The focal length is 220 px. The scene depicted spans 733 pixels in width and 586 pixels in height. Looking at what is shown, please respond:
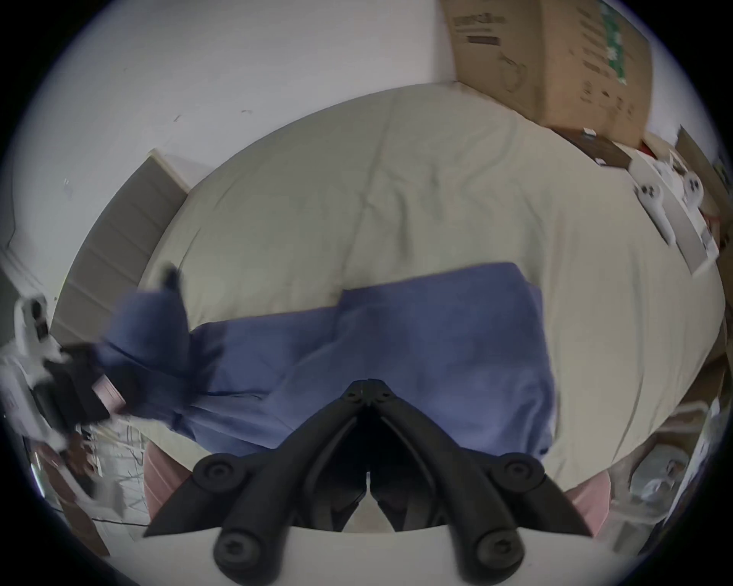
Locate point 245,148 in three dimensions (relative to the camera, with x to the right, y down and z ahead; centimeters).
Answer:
(-57.9, -69.5, 78.0)

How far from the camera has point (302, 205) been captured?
0.327m

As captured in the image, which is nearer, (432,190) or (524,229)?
(524,229)

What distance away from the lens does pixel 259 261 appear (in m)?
0.296

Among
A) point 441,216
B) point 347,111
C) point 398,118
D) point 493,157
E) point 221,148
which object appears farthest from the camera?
point 221,148

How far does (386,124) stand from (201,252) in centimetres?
52.2

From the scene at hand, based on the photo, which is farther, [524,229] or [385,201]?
[385,201]

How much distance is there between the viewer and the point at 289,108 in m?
0.682

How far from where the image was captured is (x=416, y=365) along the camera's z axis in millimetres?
144

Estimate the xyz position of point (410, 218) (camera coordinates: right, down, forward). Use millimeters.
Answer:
(53, -89, 245)

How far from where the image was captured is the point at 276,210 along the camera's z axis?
35.0cm

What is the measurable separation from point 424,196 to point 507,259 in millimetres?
134

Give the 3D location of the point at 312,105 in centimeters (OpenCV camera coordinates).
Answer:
(-23.5, -81.1, 68.8)

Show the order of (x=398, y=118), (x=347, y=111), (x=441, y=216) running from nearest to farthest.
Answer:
1. (x=441, y=216)
2. (x=398, y=118)
3. (x=347, y=111)

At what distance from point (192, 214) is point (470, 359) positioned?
879mm

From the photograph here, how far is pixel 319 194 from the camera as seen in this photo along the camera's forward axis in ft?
1.076

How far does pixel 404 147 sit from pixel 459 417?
15.92 inches

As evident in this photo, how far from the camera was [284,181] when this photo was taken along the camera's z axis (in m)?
0.398

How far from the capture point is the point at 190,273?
1.215 feet

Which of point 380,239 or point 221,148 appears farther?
point 221,148

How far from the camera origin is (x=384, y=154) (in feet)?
1.099

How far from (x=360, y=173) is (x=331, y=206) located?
0.084m

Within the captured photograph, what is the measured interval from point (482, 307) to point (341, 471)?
146mm
